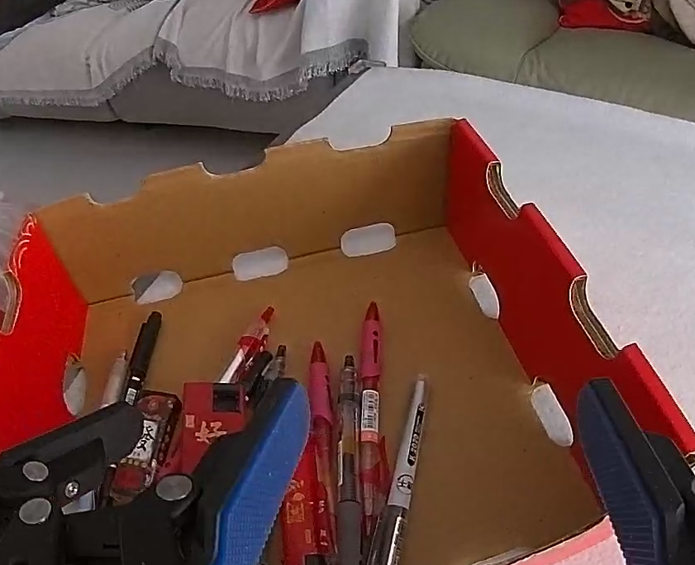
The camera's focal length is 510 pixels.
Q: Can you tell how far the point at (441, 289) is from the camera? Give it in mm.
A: About 311 mm.
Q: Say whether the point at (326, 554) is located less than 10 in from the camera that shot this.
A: yep
